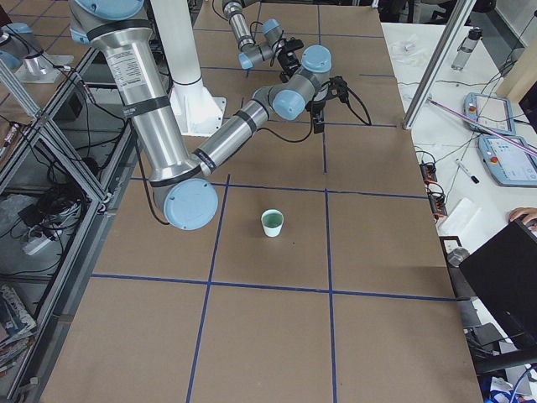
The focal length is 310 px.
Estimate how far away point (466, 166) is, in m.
1.45
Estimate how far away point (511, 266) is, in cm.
79.3
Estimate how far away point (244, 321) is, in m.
0.96
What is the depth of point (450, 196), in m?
1.35
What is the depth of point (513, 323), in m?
0.86
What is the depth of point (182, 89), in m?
1.29
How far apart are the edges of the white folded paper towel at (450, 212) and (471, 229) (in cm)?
10.0
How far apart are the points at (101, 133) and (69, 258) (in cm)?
106.7
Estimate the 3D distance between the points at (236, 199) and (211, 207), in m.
0.53
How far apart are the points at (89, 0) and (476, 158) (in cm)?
162.4
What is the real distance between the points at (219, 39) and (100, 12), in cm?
153.0
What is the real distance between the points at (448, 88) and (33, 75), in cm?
233.4
